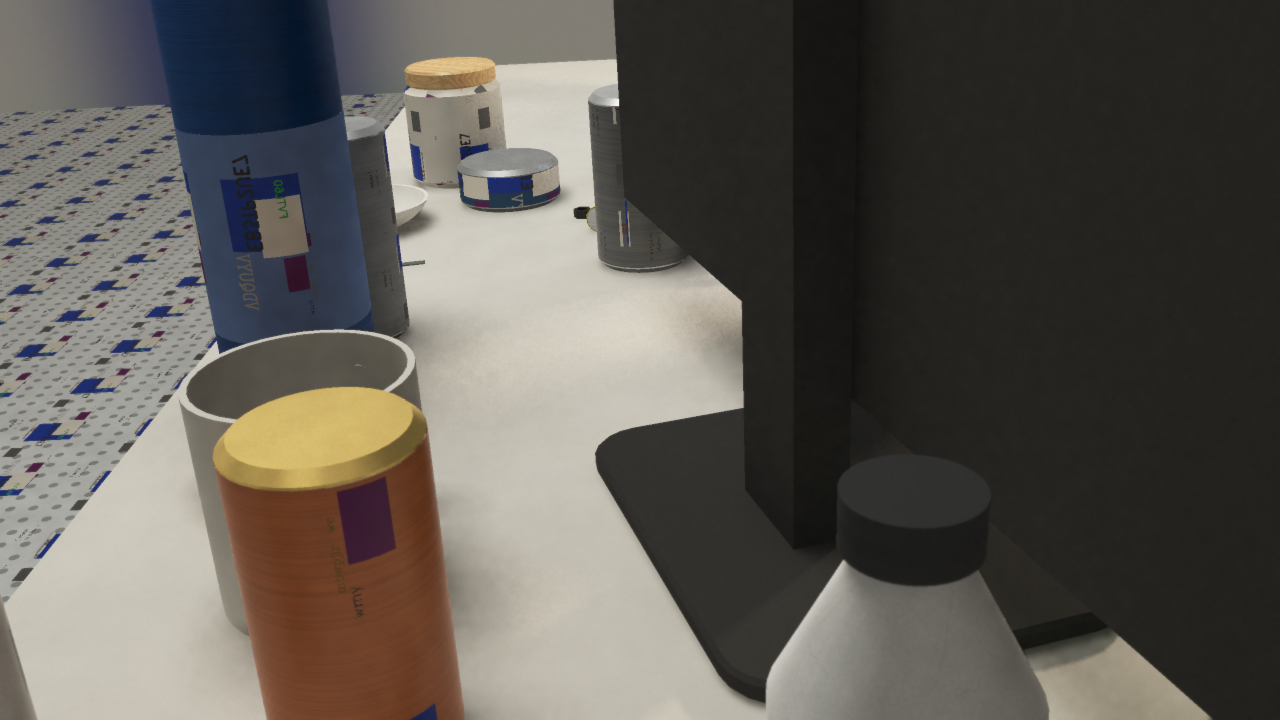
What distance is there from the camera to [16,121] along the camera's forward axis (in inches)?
195.07

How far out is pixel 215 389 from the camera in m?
0.52

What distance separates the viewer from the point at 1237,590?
0.30 meters

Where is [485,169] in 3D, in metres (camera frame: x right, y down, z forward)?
(-0.127, -0.156, 1.029)

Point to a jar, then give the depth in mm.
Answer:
(451,115), 1082 mm

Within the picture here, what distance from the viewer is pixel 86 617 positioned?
52.0 cm

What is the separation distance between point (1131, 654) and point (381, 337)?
0.32 meters

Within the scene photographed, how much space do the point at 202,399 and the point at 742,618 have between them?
233mm

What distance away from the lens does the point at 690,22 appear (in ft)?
2.04

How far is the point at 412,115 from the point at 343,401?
730mm

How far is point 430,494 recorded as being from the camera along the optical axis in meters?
0.40

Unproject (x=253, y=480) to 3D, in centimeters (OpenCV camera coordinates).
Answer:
(-11.3, 3.5, 36.9)

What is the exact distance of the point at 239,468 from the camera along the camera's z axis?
1.224 feet

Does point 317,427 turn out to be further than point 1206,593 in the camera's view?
Yes

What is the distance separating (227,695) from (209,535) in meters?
0.07

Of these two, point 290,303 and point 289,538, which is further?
point 290,303

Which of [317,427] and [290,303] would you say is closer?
[317,427]

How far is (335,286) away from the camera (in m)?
0.69
